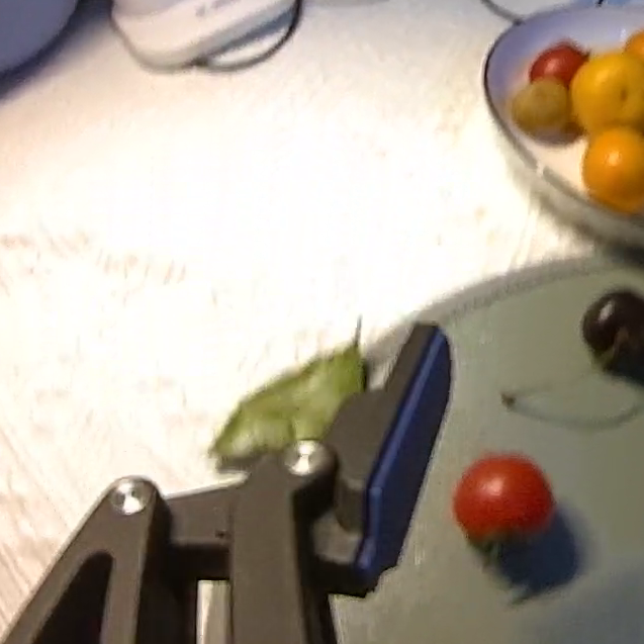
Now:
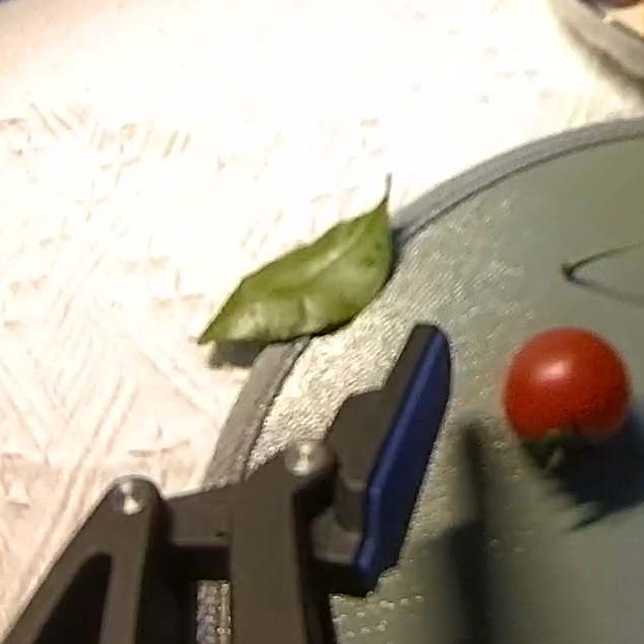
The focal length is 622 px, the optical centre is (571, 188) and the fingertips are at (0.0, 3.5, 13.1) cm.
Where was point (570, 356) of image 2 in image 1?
[506, 475]
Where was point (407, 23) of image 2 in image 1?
[371, 162]
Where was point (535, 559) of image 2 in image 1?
[483, 628]
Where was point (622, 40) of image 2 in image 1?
[558, 186]
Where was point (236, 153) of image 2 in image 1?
[227, 286]
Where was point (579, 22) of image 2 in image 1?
[521, 168]
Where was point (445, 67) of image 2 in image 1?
[405, 208]
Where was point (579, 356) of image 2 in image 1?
[513, 475]
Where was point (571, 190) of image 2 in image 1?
[510, 330]
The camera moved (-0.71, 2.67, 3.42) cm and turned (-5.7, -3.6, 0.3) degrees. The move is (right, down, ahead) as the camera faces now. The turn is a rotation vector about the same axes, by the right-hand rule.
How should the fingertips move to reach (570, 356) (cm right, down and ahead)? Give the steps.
Same point in image 1: (506, 475)
Lens distortion: too large to triangulate
Depth by eye ≈ 12.1 cm
Right of the camera = (x − centre x) × depth / focal length = (570 − 571) × 12.1 / 622 = 0.0 cm
Down from the camera = (y − centre y) × depth / focal length = (356 − 188) × 12.1 / 622 = 3.3 cm
From the fingertips = (right, down, depth) − fingertips = (0.0, 3.3, 12.1) − (0.0, 3.5, 13.1) = (0.0, -0.2, -1.0) cm
Between the fingers? yes
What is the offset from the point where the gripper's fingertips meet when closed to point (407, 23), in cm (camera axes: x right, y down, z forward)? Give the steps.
Same point in image 1: (371, 162)
Lens distortion: too large to triangulate
Depth by eye ≈ 22.8 cm
Right of the camera ≈ -6.3 cm
Down from the camera ≈ -6.4 cm
From the fingertips = (right, down, depth) − fingertips = (-6.3, -6.4, 22.8) − (0.0, 3.5, 13.1) = (-6.3, -9.9, 9.7) cm
Between the fingers? no
